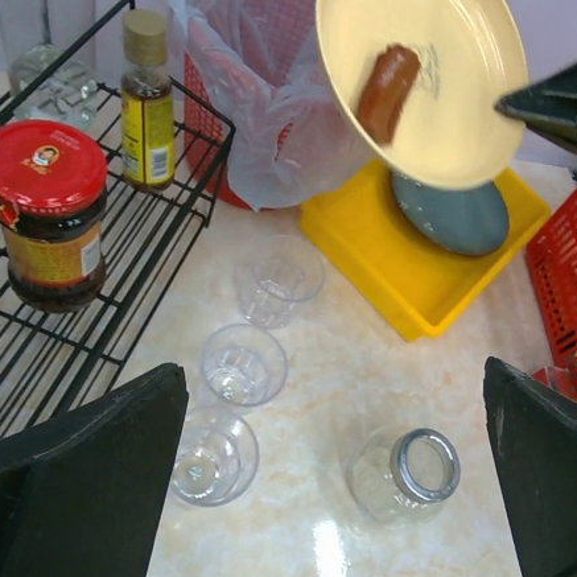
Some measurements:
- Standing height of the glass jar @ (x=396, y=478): 0.107 m
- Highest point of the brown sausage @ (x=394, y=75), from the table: 0.338 m
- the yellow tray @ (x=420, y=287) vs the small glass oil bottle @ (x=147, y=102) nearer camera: the small glass oil bottle
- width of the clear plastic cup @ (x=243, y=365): 0.095 m
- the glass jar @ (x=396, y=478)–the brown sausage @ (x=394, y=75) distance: 0.343 m
